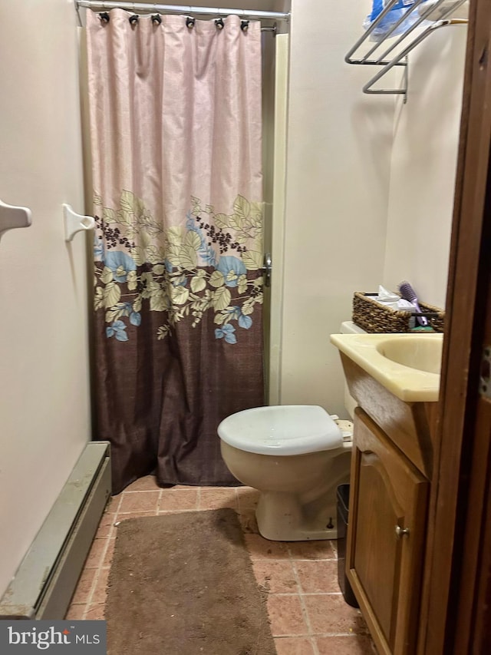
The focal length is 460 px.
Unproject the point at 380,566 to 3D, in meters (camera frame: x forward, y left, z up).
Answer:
(1.01, -0.30, -0.52)

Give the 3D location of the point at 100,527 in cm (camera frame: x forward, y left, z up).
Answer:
(176, 55, -75)

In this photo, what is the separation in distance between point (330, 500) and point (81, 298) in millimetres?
1221

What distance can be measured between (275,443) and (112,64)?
5.07 feet

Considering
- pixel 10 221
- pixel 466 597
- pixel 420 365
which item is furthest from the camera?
pixel 420 365

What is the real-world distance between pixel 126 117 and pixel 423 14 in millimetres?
1091

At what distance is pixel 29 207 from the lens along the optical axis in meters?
1.25

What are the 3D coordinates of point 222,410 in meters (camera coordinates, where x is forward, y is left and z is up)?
(2.05, 0.10, -0.37)

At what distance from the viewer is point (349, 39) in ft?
5.93

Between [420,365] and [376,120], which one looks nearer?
[420,365]

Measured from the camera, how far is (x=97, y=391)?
1.95 m

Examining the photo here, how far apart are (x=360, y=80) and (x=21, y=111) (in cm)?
128

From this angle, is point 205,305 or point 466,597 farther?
point 205,305

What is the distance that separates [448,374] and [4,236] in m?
1.00

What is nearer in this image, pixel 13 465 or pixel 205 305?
pixel 13 465

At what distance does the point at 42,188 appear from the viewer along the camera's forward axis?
1.36 metres

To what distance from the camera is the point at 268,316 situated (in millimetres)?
2150

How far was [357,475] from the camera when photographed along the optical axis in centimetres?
120

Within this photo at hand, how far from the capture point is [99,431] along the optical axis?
1.98 metres

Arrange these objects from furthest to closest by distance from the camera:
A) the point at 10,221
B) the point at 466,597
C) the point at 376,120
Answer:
the point at 376,120 → the point at 10,221 → the point at 466,597

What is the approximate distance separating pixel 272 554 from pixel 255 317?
36.2 inches

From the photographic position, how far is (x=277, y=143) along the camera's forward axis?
6.16 ft

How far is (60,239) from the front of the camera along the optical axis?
1528 millimetres
